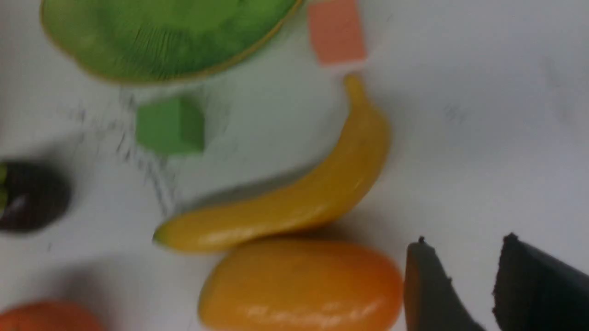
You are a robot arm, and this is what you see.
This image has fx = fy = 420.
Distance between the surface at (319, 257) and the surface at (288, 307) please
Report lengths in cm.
3.1
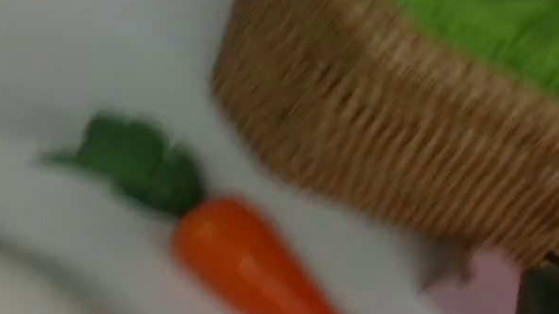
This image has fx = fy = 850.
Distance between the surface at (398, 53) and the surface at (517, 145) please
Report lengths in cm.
7.5
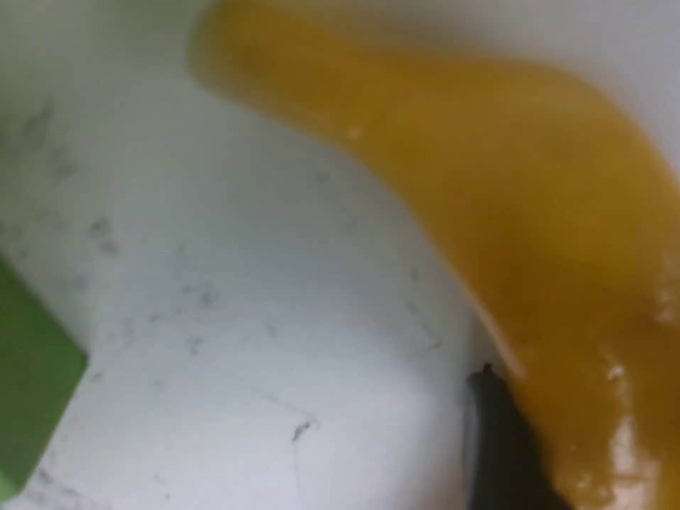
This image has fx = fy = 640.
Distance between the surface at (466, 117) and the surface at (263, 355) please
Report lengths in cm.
5.9
